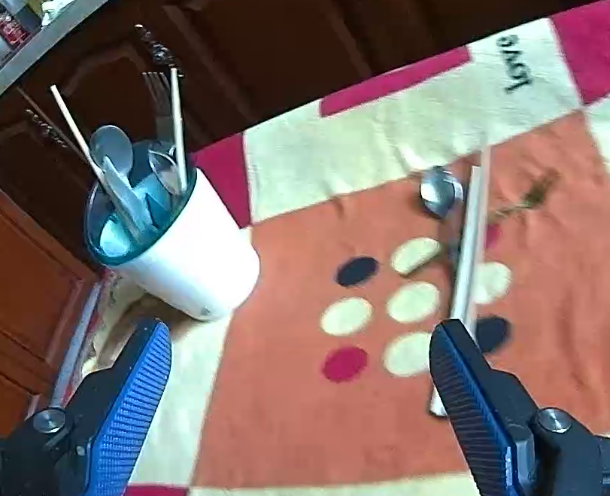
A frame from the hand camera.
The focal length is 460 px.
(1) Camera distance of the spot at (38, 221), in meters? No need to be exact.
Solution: 1.30 meters.
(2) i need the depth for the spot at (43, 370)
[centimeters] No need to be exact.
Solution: 122 centimeters.
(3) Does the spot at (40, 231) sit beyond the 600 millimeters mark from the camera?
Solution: Yes.
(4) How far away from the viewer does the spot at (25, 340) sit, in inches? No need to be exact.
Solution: 47 inches.
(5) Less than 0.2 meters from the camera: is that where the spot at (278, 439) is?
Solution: No.
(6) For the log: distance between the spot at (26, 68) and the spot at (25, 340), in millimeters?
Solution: 788 millimeters.
